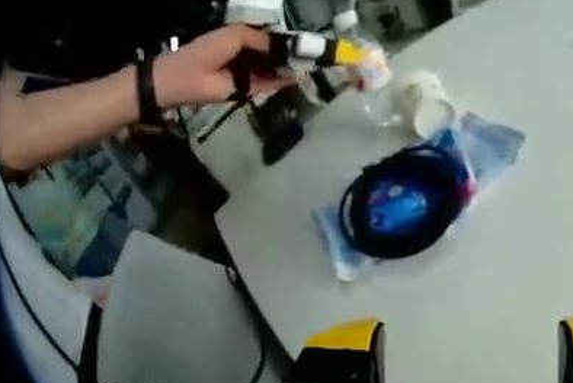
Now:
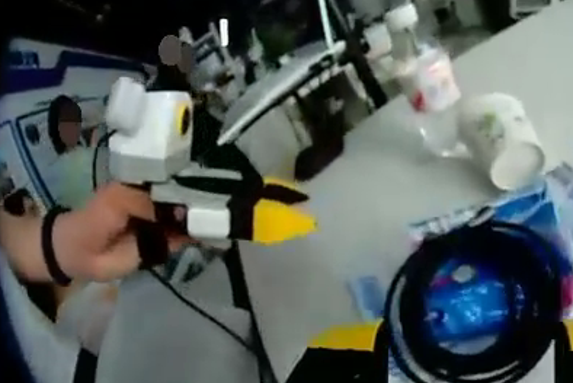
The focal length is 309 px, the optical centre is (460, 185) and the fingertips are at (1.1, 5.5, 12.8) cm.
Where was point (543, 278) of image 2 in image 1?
[449, 183]
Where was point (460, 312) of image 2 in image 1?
[394, 214]
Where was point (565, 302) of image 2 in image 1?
[463, 192]
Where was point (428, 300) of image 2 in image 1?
[371, 210]
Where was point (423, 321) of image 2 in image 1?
[369, 225]
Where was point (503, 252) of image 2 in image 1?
[421, 169]
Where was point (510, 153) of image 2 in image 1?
[426, 108]
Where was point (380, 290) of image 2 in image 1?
[335, 207]
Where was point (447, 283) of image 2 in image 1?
[384, 198]
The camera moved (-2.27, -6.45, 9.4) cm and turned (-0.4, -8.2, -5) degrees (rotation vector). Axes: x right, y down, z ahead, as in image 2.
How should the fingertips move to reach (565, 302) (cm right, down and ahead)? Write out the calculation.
In image 1: (463, 192)
Lens distortion: too large to triangulate
Depth: about 17.0 cm
Right of the camera: about 6.3 cm
Down from the camera: about 7.1 cm
From the fingertips = (right, down, depth) - fingertips = (6.3, 7.1, 17.0) - (1.1, 5.5, 12.8) = (5.2, 1.6, 4.2) cm
Between the fingers? no
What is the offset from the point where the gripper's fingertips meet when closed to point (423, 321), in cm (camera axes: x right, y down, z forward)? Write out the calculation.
In image 1: (369, 225)
Lens distortion: too large to triangulate
Depth: about 18.4 cm
Right of the camera: about -2.4 cm
Down from the camera: about 8.7 cm
From the fingertips = (right, down, depth) - fingertips = (-2.4, 8.7, 18.4) - (1.1, 5.5, 12.8) = (-3.5, 3.2, 5.6) cm
Between the fingers? no
